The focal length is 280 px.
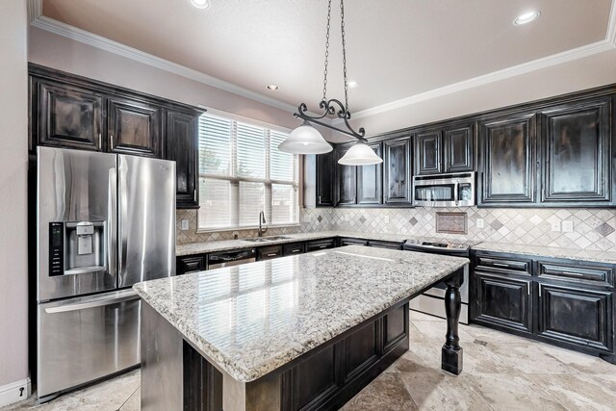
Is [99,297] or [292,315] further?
[99,297]

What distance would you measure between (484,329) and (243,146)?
382cm

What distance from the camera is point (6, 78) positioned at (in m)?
1.97

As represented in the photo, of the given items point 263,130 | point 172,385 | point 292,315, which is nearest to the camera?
point 292,315

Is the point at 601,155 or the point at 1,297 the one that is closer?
the point at 1,297

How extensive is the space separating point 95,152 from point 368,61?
9.29 feet

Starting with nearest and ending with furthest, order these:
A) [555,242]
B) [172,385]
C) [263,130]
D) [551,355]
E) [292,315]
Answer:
[292,315] → [172,385] → [551,355] → [555,242] → [263,130]

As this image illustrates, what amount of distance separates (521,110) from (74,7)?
441 cm

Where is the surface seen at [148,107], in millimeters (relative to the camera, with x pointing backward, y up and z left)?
(-2801, 986, 1600)

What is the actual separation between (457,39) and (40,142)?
3.81 metres

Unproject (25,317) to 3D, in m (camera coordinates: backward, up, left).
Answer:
(-2.02, -0.81, 2.05)

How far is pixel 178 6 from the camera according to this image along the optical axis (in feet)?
7.48

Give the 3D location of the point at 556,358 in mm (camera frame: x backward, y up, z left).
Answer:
(-2551, -1400, -2276)

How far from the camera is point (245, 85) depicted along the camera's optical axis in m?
3.84

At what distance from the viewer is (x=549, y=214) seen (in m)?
3.14

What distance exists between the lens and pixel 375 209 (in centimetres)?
478

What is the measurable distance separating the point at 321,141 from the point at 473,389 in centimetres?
220

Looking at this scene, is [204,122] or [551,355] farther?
[204,122]

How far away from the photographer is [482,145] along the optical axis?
11.0ft

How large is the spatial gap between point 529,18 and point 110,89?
378 cm

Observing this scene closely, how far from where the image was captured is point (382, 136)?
4.29 m

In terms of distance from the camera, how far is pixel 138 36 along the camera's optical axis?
2723 millimetres

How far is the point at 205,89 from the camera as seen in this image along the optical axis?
365 centimetres
